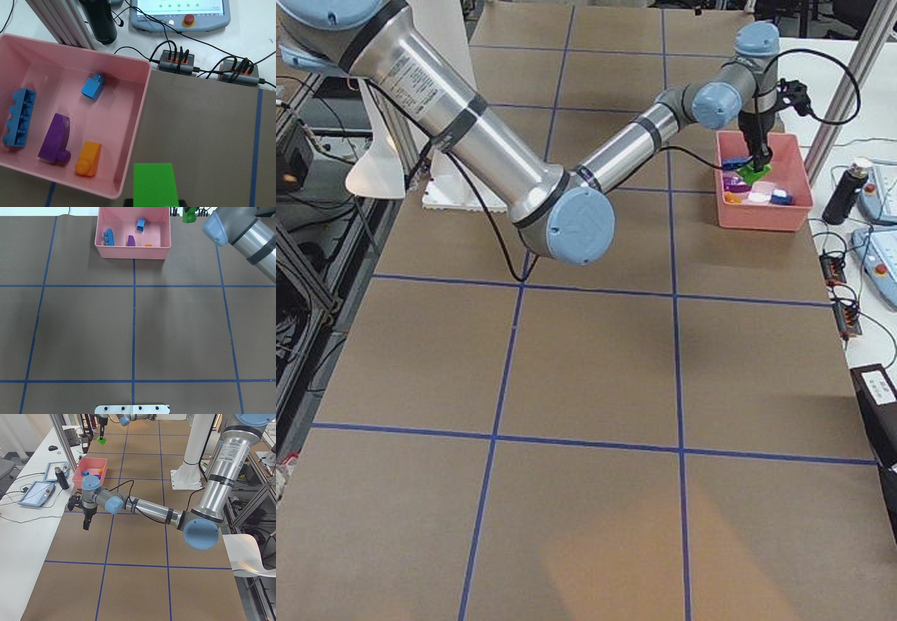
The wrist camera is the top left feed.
Could you work out the distance between the control pendant at (181, 13) and the cube at (155, 184) (centimeters)? -> They're about 58.3 cm apart.
Is the black bottle at (101, 21) in front of point (204, 40), as seen from the camera? Answer yes or no. -> yes
the control pendant at (181, 13) further than 50 cm from cam
Answer yes or no. -> yes
Please tell me the depth of point (165, 20) as seen from the camera. Use centimeters. -> The depth is 60.6 cm.
Based on this photo, what's the distance between point (115, 174) and the black bottle at (101, 21) (centimeters)? -> Around 38.6 cm, point to point.
Find the distance between the cube at (155, 184) and the camera. Use centimeters. -> Looks like 15.3 cm.
Based on this photo, what's the distance between point (70, 191) and point (69, 141) (centimeters)? -> About 10.4 cm apart.
How far away from the viewer does point (115, 174) sit (centimeters)? -> It's 41.3 cm away.
